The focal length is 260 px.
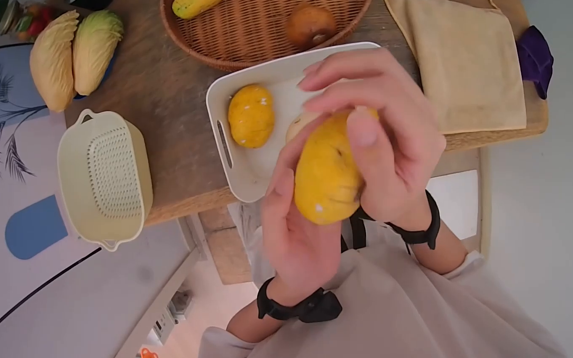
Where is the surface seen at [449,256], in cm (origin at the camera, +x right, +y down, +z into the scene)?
(22.6, 10.5, 29.8)

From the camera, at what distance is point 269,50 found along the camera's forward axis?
1.253 feet

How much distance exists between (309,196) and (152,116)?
0.374 metres

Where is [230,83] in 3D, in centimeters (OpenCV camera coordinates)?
(-7.2, -12.1, 30.7)

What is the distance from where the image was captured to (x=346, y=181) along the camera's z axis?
0.536 ft

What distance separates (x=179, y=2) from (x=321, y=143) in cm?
36.3

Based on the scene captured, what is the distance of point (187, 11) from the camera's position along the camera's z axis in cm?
32.9

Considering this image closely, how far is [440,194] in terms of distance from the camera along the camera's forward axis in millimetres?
1258

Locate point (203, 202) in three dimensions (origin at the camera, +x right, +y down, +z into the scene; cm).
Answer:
(-14.8, 4.0, 44.4)

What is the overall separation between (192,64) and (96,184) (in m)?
0.320

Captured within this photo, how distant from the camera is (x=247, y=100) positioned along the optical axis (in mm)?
347

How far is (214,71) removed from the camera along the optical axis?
1.309 ft

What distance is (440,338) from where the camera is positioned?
0.190m

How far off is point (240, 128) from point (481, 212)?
1454mm

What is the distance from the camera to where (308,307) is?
0.275m

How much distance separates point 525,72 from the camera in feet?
1.079

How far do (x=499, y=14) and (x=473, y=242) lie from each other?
1.356 m

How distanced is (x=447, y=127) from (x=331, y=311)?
0.349m
